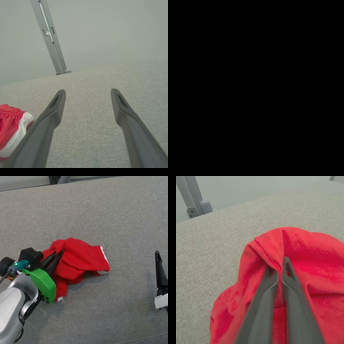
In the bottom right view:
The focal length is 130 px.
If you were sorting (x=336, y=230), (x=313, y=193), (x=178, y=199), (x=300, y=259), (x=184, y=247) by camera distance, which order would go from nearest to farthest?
(x=300, y=259)
(x=184, y=247)
(x=336, y=230)
(x=313, y=193)
(x=178, y=199)

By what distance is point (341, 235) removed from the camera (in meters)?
0.258

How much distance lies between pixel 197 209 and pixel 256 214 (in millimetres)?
401

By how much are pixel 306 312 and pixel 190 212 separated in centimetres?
63.8

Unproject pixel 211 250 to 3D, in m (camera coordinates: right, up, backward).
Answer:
(-0.080, 0.016, -0.234)

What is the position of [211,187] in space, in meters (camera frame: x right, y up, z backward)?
(-0.203, 0.305, -0.564)

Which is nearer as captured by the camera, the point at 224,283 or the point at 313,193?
the point at 224,283

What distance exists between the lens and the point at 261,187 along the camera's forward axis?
2.248ft

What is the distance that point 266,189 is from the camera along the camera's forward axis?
71.1cm

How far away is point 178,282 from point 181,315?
0.157 ft

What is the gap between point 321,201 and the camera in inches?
13.73

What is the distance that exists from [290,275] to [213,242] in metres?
0.195

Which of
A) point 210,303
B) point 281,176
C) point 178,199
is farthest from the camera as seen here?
point 281,176

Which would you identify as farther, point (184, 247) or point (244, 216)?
point (244, 216)

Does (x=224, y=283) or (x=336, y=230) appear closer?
(x=224, y=283)

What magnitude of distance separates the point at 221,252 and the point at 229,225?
0.079m

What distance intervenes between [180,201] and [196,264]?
0.440m

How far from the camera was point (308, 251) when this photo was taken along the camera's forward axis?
4.74 inches

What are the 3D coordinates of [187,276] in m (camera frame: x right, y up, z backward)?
(-0.103, -0.024, -0.203)

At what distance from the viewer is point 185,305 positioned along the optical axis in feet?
0.583

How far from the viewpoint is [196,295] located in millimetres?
185

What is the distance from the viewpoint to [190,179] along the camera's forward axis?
50.5 cm

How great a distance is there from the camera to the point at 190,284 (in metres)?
0.195
